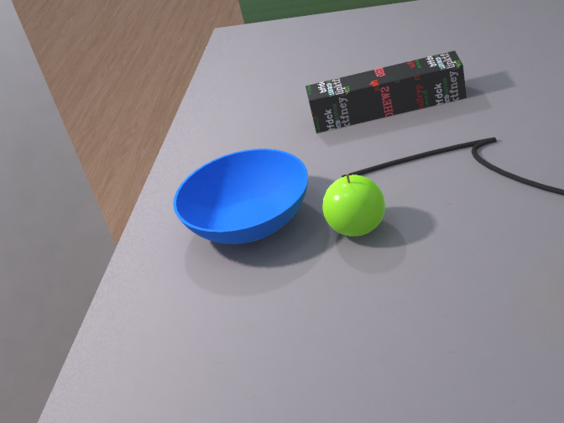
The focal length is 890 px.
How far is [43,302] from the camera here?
141.7 cm

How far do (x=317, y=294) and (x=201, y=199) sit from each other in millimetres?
200

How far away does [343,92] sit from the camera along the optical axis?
1028mm

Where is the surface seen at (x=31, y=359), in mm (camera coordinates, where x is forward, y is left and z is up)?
(1369, 384, -227)

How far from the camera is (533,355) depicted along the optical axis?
71.4 centimetres

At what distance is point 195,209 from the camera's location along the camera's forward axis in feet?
3.111

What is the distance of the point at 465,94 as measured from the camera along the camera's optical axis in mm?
1043

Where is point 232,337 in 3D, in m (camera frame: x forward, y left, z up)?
(0.808, 0.045, -0.115)

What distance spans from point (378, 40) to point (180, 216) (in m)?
0.459

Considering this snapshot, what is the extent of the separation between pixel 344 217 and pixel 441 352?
6.94 inches

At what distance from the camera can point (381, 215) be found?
2.837ft

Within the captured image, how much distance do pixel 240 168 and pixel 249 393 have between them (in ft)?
1.002

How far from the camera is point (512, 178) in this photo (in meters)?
0.900

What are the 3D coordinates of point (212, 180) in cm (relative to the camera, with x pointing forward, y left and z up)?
(97.3, 7.6, 3.4)

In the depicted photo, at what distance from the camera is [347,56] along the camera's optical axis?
1196 millimetres

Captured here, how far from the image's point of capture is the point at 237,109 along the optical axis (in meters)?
1.145
